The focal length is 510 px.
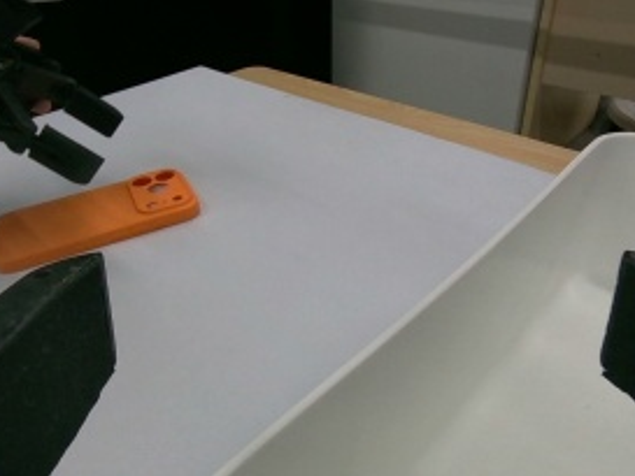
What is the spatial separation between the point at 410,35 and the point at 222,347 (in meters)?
1.55

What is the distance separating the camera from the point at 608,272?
0.29 metres

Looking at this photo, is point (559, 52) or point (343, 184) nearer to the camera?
point (343, 184)

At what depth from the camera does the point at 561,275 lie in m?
0.28

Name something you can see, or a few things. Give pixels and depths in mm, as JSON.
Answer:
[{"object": "white bin", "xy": [564, 412], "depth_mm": 231}, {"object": "case", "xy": [91, 224], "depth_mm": 371}, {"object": "bin wall", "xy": [468, 296], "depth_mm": 188}]

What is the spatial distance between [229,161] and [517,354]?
12.27 inches

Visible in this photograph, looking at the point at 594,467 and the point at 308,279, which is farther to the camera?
the point at 308,279

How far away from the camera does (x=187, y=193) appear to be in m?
0.40

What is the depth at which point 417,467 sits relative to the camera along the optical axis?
21.0 cm

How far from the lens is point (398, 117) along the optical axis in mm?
583

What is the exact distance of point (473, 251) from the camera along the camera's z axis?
0.34 meters

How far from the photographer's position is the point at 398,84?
5.723ft

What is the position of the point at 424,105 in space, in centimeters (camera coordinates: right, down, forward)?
(36.3, -45.0, 171.6)

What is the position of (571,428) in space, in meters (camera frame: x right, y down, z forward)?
(0.112, 0.085, 0.224)

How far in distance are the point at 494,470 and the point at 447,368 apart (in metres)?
0.05

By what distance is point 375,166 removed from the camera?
44.6 centimetres

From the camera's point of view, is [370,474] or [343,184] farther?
[343,184]

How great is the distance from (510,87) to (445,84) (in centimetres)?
21.3
